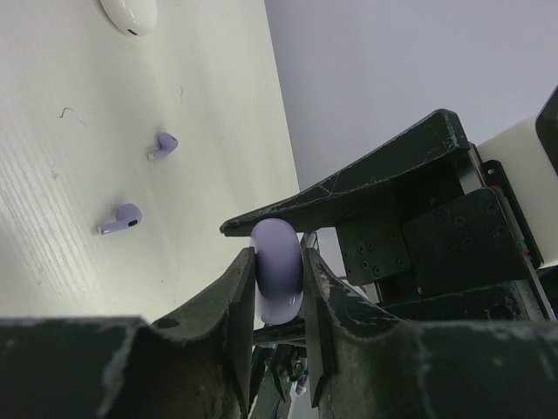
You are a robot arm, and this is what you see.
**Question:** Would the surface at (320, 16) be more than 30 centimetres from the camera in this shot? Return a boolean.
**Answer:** True

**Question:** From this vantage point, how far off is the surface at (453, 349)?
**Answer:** About 3.3 centimetres

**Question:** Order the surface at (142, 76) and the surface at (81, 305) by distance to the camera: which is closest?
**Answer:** The surface at (81, 305)

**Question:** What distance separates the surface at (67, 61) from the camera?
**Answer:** About 19.9 centimetres

